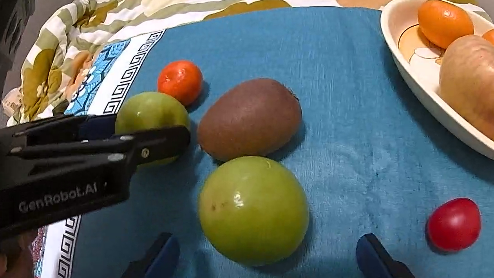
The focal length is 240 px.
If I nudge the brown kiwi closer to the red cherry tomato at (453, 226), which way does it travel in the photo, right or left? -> Right.
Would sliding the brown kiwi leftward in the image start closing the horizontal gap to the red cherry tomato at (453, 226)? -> No.
